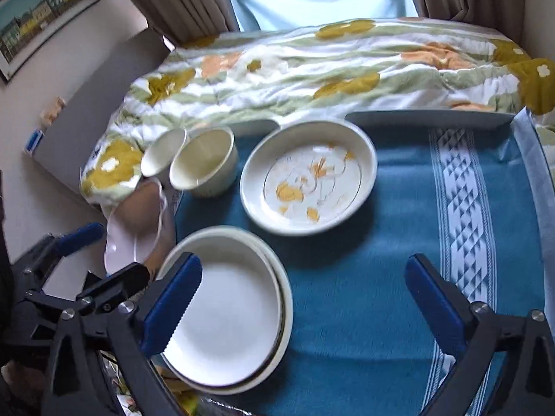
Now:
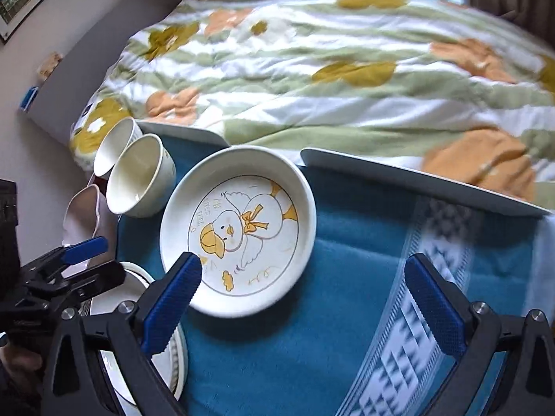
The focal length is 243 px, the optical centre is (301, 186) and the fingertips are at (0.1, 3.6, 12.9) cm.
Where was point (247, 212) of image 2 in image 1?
[314, 165]
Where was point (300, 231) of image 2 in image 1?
[361, 163]
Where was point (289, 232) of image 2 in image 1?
[352, 167]
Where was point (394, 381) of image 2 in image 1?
[469, 248]
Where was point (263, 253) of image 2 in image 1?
[337, 186]
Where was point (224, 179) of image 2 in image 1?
[287, 149]
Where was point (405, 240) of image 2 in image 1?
[431, 155]
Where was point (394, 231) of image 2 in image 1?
[422, 151]
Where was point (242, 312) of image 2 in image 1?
[332, 224]
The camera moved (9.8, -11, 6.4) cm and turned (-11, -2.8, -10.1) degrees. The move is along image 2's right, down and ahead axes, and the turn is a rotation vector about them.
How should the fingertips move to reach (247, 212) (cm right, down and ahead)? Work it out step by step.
Same point in image 1: (314, 165)
Lens distortion: small
Without the rotation = (314, 165) rotated by (11, 2.8, 10.1) degrees = (334, 120)
Parallax in y = 120 - 212 = -92 px
Pixels from centre = 120 - 186 = -66 px
Depth = (focal length × move down - pixels from centre × move ahead) / parallax = (243 × (-11) - (-66) × 6.4) / (-92) = (-2673 - (-422.4)) / (-92) = -2250.6 / (-92) = 24.5 cm
Right of the camera ≈ -5.6 cm
Down from the camera ≈ 2.7 cm
From the fingertips = (right, down, depth) - fingertips = (-5.6, 2.7, 24.5) - (0.1, 3.6, 12.9) = (-5.7, -0.9, 11.6) cm
Between the fingers? no
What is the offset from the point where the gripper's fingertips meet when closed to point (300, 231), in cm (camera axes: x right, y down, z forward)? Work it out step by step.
Same point in image 1: (361, 163)
Lens distortion: small
Without the rotation = (361, 163) rotated by (11, 2.8, 10.1) degrees = (383, 127)
Parallax in y = 127 - 231 = -104 px
Pixels from centre = 127 - 186 = -59 px
Depth = (focal length × move down - pixels from centre × move ahead) / parallax = (243 × (-11) - (-59) × 6.4) / (-104) = (-2673 - (-377.6)) / (-104) = -2295.4 / (-104) = 22.1 cm
Right of the camera = (x - centre x) × depth / focal length = (300 - 301) × 22.1 / 243 = -0.1 cm
Down from the camera = (y - centre y) × depth / focal length = (231 - 186) × 22.1 / 243 = 4.1 cm
From the fingertips = (right, down, depth) - fingertips = (-0.1, 4.1, 22.1) - (0.1, 3.6, 12.9) = (-0.2, 0.5, 9.2) cm
Between the fingers? no
